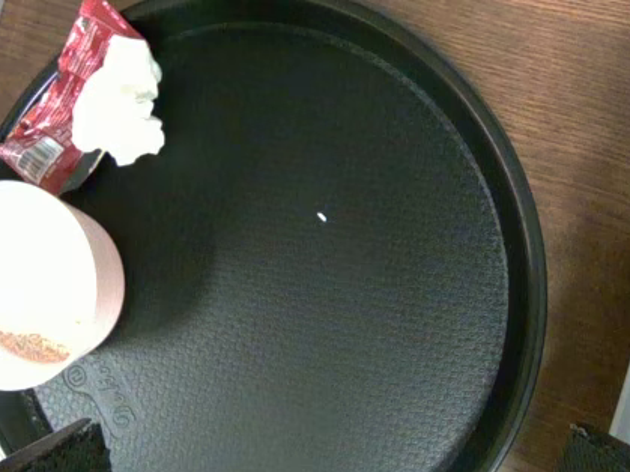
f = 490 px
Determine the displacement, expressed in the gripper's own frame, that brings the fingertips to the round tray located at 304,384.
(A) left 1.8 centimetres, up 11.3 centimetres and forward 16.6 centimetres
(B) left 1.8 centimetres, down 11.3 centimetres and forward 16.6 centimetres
B
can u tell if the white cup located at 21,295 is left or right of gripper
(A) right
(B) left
B
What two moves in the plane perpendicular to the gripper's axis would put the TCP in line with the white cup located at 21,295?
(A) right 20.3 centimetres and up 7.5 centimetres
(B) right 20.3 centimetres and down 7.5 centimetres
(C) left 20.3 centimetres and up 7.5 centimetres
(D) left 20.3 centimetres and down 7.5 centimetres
D
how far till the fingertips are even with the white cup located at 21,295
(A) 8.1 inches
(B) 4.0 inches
A
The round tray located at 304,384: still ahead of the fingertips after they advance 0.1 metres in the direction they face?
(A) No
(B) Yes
B
